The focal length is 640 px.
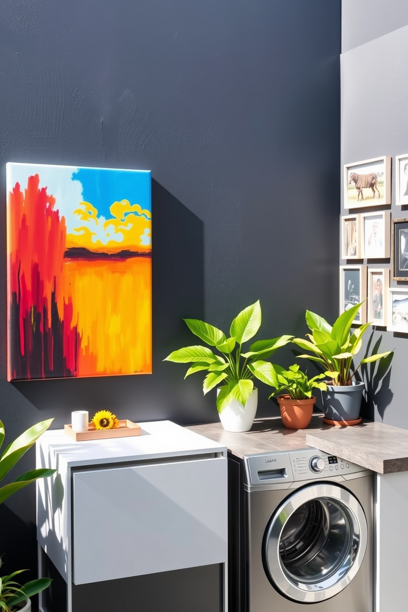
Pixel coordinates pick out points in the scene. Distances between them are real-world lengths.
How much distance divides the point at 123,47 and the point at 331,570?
2370 mm

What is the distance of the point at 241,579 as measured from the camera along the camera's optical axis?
2414mm

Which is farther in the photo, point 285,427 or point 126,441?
point 285,427

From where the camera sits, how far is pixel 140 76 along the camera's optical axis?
286cm

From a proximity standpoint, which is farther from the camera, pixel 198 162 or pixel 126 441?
pixel 198 162

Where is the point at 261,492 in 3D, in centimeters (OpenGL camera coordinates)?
(21, -69, -237)

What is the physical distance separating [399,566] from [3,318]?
6.03 ft

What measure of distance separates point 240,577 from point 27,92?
2109 mm

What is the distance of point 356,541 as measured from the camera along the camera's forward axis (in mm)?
2494

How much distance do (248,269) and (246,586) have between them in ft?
4.64

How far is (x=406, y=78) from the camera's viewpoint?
2.82m

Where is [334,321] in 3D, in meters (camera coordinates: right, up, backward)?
(0.68, -0.08, -3.33)

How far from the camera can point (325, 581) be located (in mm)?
2510

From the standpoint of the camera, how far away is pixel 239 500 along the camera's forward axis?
242cm

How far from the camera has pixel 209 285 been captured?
3.02 meters

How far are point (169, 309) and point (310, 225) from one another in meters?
0.87

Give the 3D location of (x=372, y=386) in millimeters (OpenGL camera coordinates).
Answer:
(807, -385, -3072)

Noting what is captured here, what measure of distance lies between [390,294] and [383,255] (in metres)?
0.18

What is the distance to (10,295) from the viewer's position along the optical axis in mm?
2576

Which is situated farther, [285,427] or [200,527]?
[285,427]

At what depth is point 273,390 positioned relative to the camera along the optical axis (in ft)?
10.4
